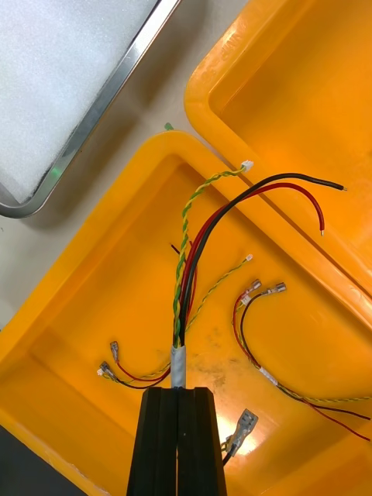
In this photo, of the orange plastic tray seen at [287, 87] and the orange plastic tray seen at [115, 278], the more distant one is the orange plastic tray seen at [115, 278].
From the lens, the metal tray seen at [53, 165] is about 24.5 cm away.
